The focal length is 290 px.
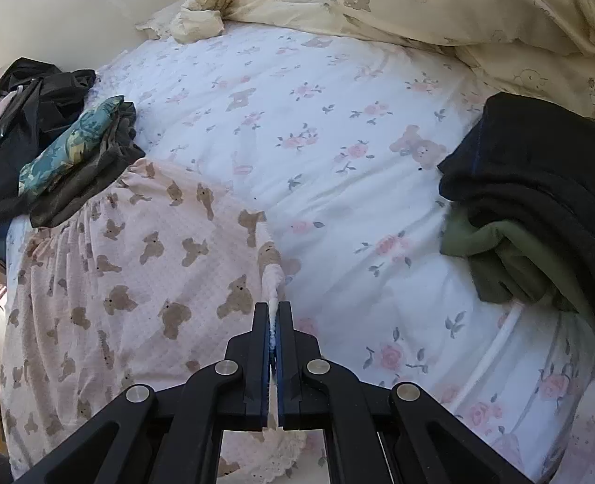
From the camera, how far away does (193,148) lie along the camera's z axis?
402 mm

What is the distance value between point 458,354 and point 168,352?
26.2 cm

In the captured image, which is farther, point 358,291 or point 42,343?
point 42,343

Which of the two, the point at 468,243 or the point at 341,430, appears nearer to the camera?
the point at 341,430

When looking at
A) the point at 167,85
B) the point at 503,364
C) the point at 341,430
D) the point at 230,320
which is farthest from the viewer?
the point at 167,85

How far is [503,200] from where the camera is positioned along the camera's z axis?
16.3 centimetres

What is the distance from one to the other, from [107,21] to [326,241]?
165.8 centimetres

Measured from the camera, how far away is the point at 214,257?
293 millimetres

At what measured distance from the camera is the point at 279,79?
0.44m

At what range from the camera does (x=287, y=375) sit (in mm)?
80

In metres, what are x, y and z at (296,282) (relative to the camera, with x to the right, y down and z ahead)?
(-0.001, 0.034, 0.244)

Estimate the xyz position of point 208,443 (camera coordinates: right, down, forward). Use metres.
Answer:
(-0.019, 0.046, 0.051)

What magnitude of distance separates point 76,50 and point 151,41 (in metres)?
0.50

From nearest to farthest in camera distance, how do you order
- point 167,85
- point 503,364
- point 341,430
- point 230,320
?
point 341,430 → point 503,364 → point 230,320 → point 167,85

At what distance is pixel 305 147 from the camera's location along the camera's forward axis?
13.11 inches

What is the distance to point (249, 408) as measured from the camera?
67 mm

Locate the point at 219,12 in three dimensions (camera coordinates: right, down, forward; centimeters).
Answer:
(-23.8, -75.1, 69.1)

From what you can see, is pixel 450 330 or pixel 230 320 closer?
pixel 450 330

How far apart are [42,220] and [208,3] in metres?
0.82

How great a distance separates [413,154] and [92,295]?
17.21 inches

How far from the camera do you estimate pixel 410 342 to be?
190 mm

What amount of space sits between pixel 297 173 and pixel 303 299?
148 millimetres

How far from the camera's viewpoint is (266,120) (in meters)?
0.38
